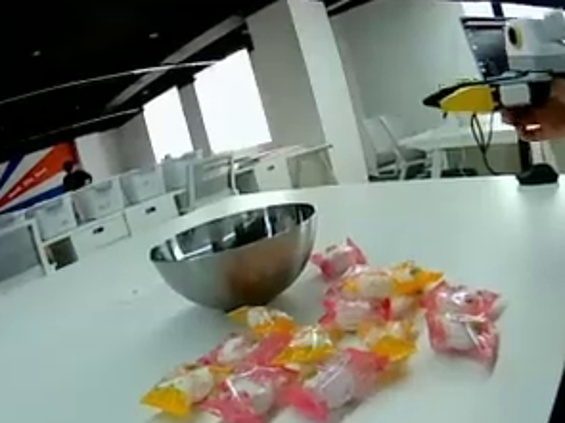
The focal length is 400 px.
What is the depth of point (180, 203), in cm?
289.2
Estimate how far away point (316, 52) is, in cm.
407.5
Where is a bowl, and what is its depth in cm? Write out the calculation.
Position in the image: (228, 263)
Endpoints: (165, 279), (312, 242)
Span in pixels = sqrt((312 - 165)^2 + (279 - 242)^2) = 152 px
Physical span: about 15.7 cm
Depth = focal length * physical span / span in pixels = 400 * 15.7 / 152 = 41.3 cm
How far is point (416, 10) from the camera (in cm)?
393.8
